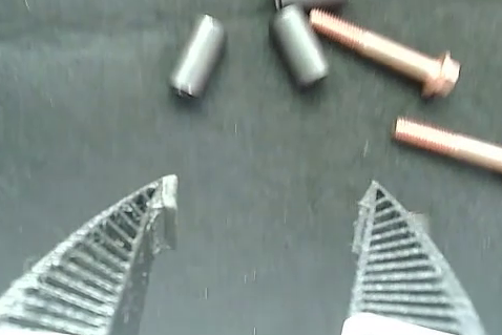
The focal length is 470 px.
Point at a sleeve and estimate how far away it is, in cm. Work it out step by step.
Pixel: (197, 54)
Opposite edges: (181, 49), (215, 65)
Apparent size = √((215 − 181)² + (65 − 49)²) = 38 px
Real size ≈ 1.7 cm
Distance from the camera = focal length × real size ÷ apparent size = 470 × 1.7 ÷ 38 = 21.0 cm
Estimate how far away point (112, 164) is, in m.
0.218
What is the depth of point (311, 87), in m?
0.222
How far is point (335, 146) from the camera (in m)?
0.219
